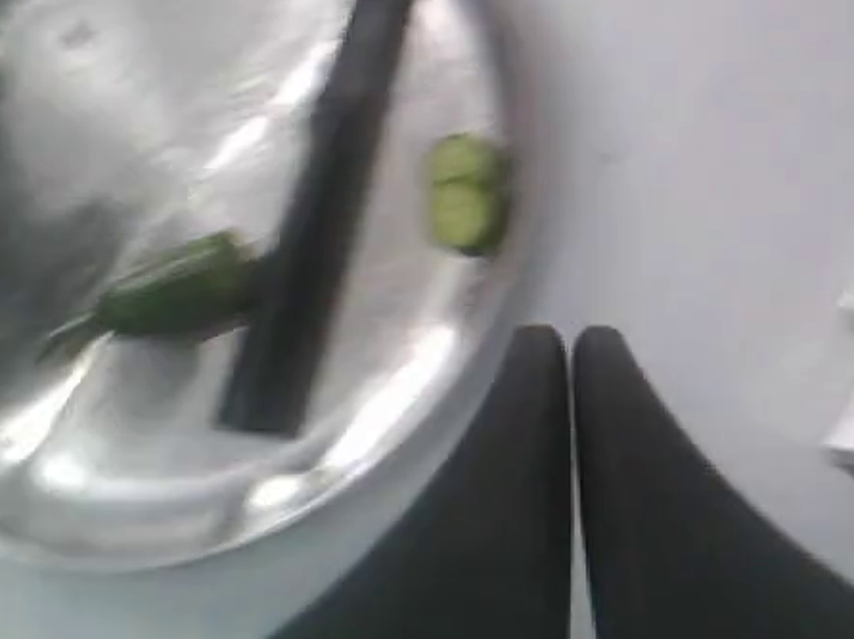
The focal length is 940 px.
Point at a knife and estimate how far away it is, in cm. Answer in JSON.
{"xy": [276, 364], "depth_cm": 33.5}
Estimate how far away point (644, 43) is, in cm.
36.6
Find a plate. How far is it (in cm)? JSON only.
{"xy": [144, 23], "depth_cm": 37.7}
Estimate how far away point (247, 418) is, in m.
0.332
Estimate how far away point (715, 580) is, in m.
0.069
